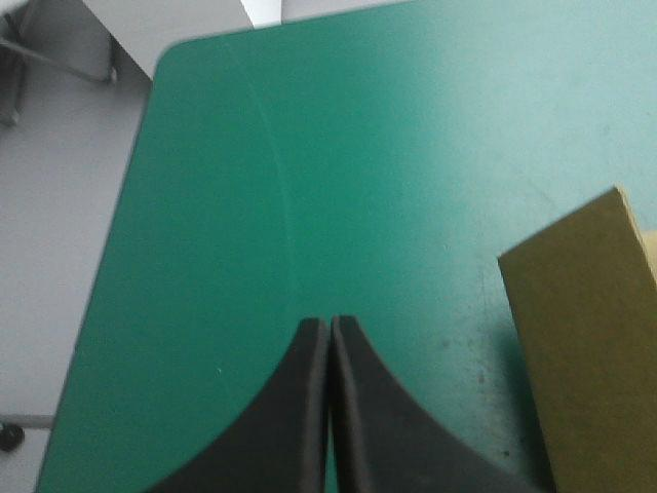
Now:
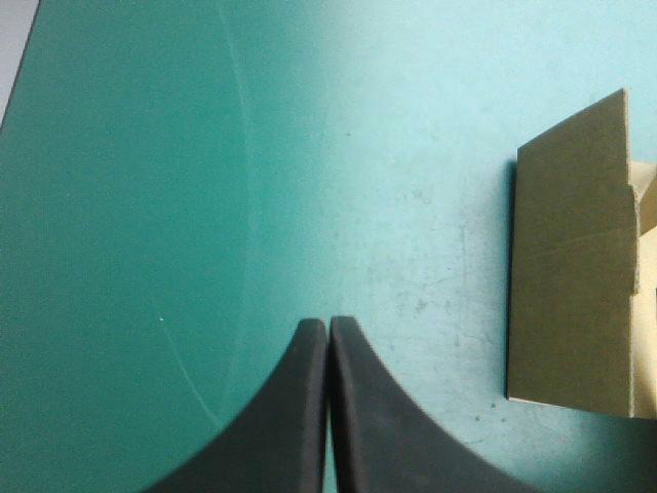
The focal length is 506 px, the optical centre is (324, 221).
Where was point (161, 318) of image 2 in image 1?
[221, 371]
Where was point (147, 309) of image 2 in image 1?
[210, 364]
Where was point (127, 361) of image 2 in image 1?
[196, 408]
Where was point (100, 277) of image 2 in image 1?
[176, 340]
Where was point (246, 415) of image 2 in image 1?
on the gripper
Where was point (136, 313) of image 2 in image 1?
[202, 368]
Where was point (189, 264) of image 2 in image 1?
[242, 323]
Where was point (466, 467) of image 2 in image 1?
on the gripper
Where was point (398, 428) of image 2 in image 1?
on the gripper
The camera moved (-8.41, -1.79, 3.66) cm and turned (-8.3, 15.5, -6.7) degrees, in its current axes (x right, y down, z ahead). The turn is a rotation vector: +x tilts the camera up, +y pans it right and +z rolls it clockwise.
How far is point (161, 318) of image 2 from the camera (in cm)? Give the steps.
Match in image 1: (221, 371)
Lens distortion: small
Without the rotation = (221, 371) rotated by (8.3, -15.5, 6.7) degrees = (58, 283)
Shift in x = 58 - 161 = -103 px
Pixels from centre = 58 - 324 = -266 px
Depth = (focal length · move right - pixels from centre · move ahead) / shift = (506 · (-8.41) - (-266) · 3.66) / (-103) = (-4255.46 - (-973.56)) / (-103) = -3281.9 / (-103) = 31.9 cm
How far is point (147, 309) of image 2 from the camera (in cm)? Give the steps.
Match in image 1: (210, 364)
Lens distortion: small
Without the rotation = (210, 364) rotated by (8.3, -15.5, 6.7) degrees = (45, 275)
Shift in x = 45 - 147 = -102 px
Pixels from centre = 45 - 324 = -279 px
Depth = (focal length · move right - pixels from centre · move ahead) / shift = (506 · (-8.41) - (-279) · 3.66) / (-102) = (-4255.46 - (-1021.14)) / (-102) = -3234.32 / (-102) = 31.7 cm
